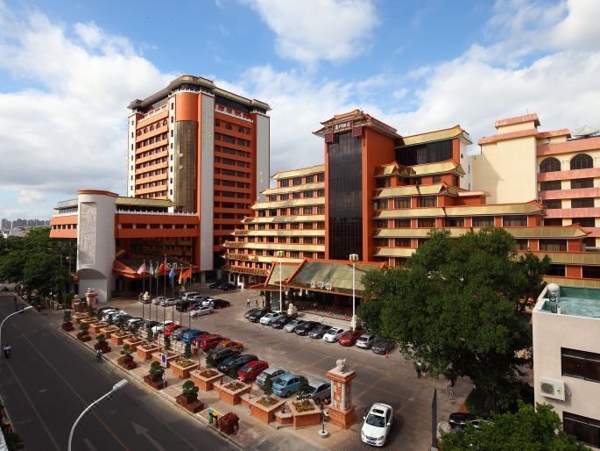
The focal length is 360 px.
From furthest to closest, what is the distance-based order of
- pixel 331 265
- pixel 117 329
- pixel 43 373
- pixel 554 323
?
pixel 331 265 → pixel 117 329 → pixel 43 373 → pixel 554 323

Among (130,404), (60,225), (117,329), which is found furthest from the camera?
(60,225)

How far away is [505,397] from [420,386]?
29.7ft

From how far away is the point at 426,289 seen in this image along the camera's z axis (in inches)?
991

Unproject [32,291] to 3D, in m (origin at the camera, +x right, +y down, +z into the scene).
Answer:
(-52.44, 12.98, 67.87)

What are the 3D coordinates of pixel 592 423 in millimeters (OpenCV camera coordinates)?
(13461, 9107, 16895)

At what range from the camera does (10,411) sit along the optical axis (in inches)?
993

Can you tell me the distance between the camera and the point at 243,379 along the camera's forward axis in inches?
1227

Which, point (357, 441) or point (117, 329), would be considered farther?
point (117, 329)

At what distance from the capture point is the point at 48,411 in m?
25.3

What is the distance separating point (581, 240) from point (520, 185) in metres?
16.3

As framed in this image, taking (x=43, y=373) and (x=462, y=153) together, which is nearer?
(x=43, y=373)

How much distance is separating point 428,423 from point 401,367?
33.8 ft

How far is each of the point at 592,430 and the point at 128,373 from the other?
110 ft

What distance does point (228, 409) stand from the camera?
26.4 m

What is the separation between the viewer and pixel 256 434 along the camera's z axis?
2325 cm

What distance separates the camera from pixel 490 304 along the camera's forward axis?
859 inches

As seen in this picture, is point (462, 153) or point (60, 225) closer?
point (462, 153)

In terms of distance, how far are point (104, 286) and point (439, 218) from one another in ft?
192

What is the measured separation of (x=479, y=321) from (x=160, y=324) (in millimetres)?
38844

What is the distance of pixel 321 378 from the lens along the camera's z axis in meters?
31.5

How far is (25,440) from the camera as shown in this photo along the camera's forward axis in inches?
856

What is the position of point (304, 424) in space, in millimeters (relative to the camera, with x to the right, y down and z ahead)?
(274, 13551, 24307)
